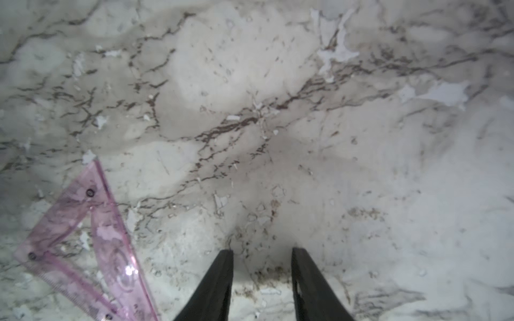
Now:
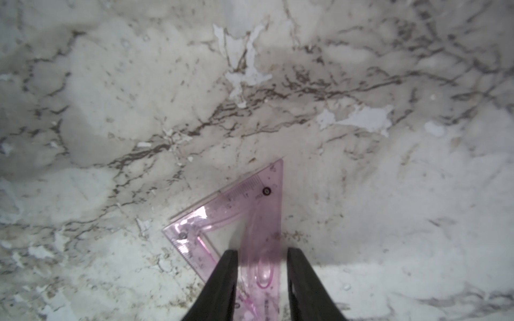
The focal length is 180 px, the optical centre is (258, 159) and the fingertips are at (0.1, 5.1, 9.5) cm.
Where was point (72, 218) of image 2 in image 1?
[149, 194]
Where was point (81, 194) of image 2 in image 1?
[164, 168]
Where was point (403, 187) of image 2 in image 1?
[479, 161]
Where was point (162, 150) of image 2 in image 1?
[249, 123]
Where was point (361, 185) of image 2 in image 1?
[439, 159]
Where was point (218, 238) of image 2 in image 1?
[294, 216]
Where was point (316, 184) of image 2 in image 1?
[395, 159]
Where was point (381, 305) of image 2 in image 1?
[458, 294]
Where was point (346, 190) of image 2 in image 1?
[424, 164]
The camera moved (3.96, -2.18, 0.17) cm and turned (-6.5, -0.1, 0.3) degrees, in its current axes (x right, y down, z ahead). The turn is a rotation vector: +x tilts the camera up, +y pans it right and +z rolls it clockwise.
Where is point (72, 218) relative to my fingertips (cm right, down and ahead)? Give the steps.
In image 1: (149, 194)
Lens distortion: small
Corrected for the turn = (149, 194) rotated by (6.5, 0.1, -0.3) degrees = (151, 174)
Shift in x = 151 − 72 = 79 px
Pixels from centre = 151 − 258 = -107 px
Depth = (focal length × move right − pixels from centre × move ahead) / shift = (180 × 3.96 − (-107) × 0.17) / 79 = (712.8 − (-18.19)) / 79 = 730.99 / 79 = 9.3 cm
Right of the camera ≈ -9.7 cm
Down from the camera ≈ 2.8 cm
Offset = (right, down, depth) − fingertips = (-9.7, 2.8, 9.3) − (0.1, 5.1, 9.5) = (-9.8, -2.3, -0.2) cm
Between the fingers? no
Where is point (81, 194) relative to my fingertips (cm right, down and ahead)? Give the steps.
In image 1: (164, 168)
Lens distortion: small
Corrected for the turn = (164, 168) rotated by (6.5, 0.1, -0.3) degrees = (164, 148)
Shift in x = 164 − 81 = 83 px
Pixels from centre = 164 − 258 = -94 px
Depth = (focal length × move right − pixels from centre × move ahead) / shift = (180 × 3.96 − (-94) × 0.17) / 83 = (712.8 − (-15.98)) / 83 = 728.78 / 83 = 8.8 cm
Right of the camera = (x − centre x) × depth / focal length = (81 − 258) × 8.8 / 180 = -8.7 cm
Down from the camera = (y − centre y) × depth / focal length = (194 − 159) × 8.8 / 180 = 1.7 cm
Offset = (right, down, depth) − fingertips = (-8.7, 1.7, 8.8) − (0.1, 5.1, 9.5) = (-8.8, -3.4, -0.7) cm
Between the fingers? no
